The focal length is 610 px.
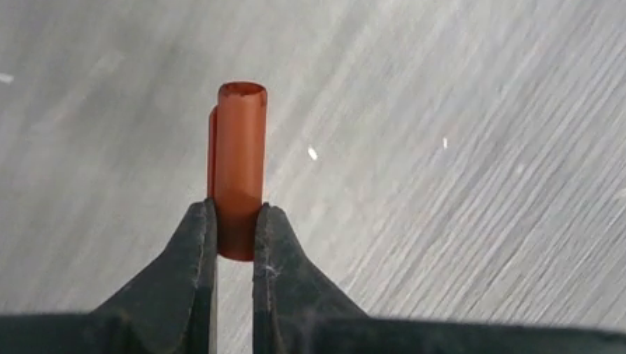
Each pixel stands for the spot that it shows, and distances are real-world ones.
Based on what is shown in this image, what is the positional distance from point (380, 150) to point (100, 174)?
9.5cm

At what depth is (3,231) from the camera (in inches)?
7.73

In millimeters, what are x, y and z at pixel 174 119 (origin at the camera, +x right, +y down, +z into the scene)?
(-45, -19, 193)

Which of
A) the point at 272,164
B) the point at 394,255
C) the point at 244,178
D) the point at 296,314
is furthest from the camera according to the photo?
the point at 394,255

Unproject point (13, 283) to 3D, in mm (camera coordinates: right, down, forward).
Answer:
(-105, 38, 204)

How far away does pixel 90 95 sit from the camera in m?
0.18

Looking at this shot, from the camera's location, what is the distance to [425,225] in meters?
0.22

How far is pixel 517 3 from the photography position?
0.20 meters

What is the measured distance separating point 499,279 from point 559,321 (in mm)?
34

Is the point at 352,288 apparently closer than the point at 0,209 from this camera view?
No

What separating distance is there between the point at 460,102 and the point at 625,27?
0.06m

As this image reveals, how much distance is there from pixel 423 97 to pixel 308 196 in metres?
0.05

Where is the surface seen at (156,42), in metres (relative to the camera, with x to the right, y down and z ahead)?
(-0.049, -0.042, 0.183)

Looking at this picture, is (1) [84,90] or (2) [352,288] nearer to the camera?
(1) [84,90]

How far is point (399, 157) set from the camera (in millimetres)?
213

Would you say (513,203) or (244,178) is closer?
(244,178)

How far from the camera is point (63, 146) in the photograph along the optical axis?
0.19m

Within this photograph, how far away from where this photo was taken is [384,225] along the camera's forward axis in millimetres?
221

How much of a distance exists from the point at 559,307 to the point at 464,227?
0.182 feet

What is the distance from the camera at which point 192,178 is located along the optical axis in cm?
20.2

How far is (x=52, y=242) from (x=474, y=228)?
0.15 metres

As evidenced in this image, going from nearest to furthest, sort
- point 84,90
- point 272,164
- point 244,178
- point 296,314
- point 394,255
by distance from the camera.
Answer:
point 296,314, point 244,178, point 84,90, point 272,164, point 394,255

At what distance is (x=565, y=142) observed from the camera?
22.2cm
